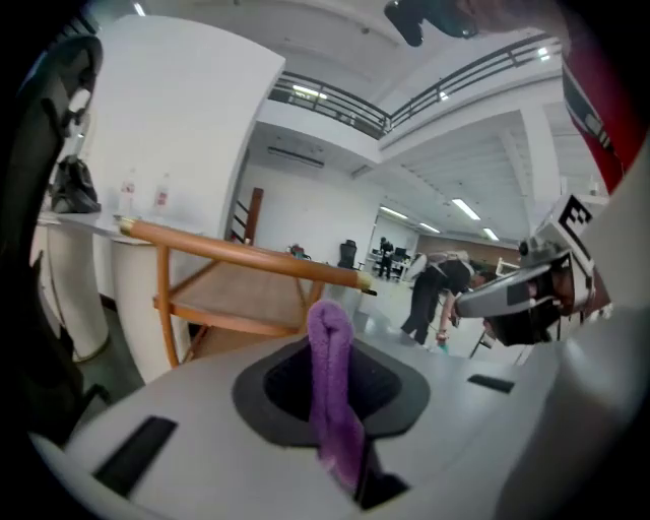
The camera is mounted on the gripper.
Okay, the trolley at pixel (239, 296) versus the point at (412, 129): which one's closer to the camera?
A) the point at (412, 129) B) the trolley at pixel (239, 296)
B)
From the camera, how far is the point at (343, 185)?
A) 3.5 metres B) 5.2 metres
A)
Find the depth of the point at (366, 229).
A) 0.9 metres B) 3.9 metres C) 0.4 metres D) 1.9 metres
B)
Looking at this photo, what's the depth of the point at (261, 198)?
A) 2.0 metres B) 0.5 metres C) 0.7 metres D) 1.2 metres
A)
